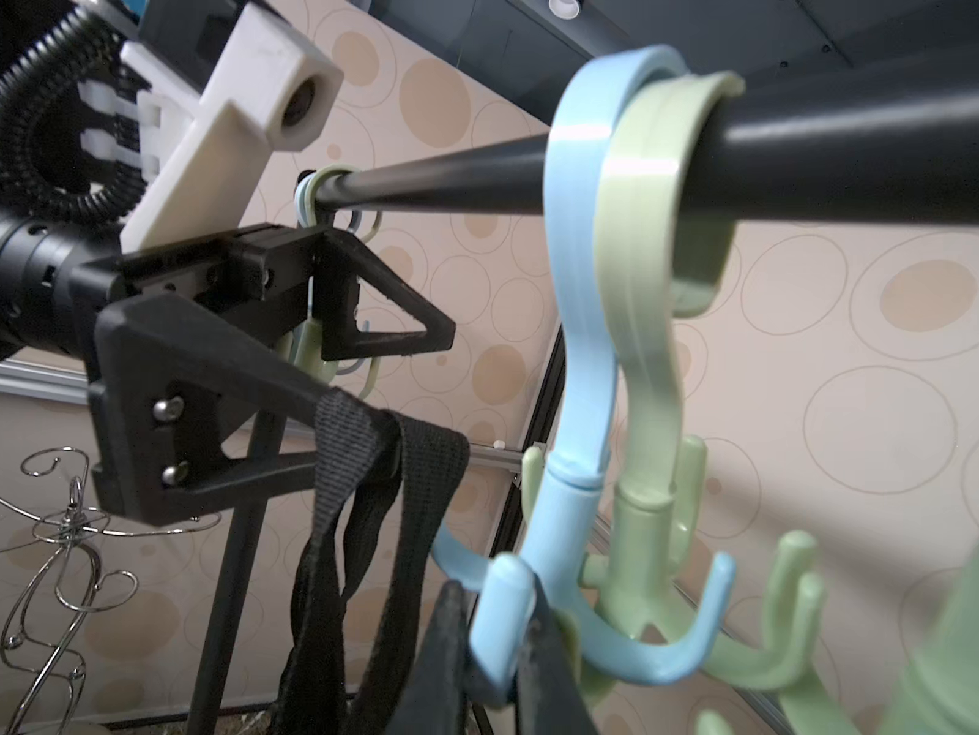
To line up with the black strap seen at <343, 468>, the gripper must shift left.
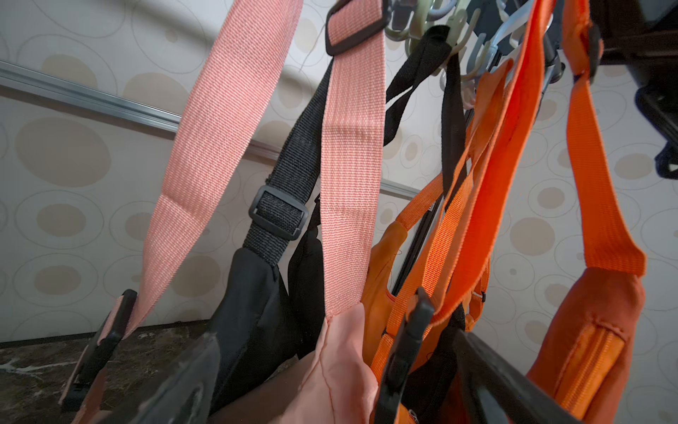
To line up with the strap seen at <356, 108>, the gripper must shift right.
